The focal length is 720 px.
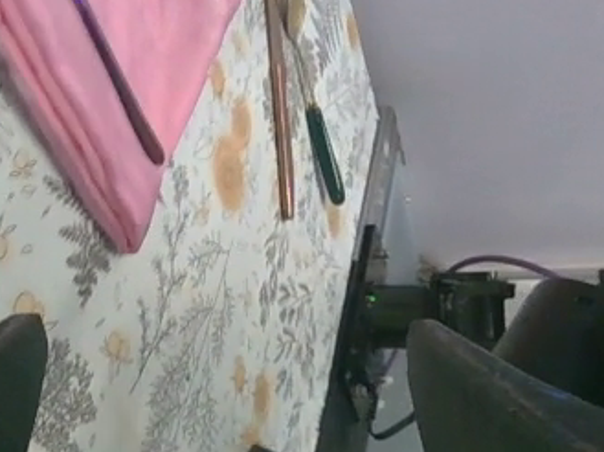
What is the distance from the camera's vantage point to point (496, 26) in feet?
2.56

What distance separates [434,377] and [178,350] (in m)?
0.24

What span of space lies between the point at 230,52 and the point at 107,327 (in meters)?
0.21

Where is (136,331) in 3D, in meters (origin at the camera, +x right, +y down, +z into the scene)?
(-0.074, 0.047, 0.316)

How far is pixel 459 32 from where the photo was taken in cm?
79.1

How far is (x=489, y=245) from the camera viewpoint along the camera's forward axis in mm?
1015

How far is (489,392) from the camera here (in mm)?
104

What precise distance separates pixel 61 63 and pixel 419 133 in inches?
27.35

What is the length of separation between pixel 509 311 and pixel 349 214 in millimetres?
167

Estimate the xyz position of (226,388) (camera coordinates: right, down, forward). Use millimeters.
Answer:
(-43, 92, 402)

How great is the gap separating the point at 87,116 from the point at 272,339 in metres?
0.25

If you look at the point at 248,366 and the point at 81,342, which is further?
the point at 248,366

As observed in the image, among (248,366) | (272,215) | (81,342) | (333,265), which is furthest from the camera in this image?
(333,265)

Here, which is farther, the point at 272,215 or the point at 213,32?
the point at 272,215

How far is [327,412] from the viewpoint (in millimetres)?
585

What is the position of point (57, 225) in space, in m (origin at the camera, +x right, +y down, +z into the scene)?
(-0.094, 0.000, 0.268)

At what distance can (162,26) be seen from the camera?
0.35 meters

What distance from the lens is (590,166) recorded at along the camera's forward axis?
0.89 m

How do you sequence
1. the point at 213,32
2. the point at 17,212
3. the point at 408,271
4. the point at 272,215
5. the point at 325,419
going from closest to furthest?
the point at 17,212
the point at 213,32
the point at 272,215
the point at 325,419
the point at 408,271

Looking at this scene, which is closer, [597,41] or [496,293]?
[496,293]

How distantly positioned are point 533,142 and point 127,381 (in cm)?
68.9

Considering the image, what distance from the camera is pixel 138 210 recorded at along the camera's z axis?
295 mm

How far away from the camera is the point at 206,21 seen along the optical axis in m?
0.38
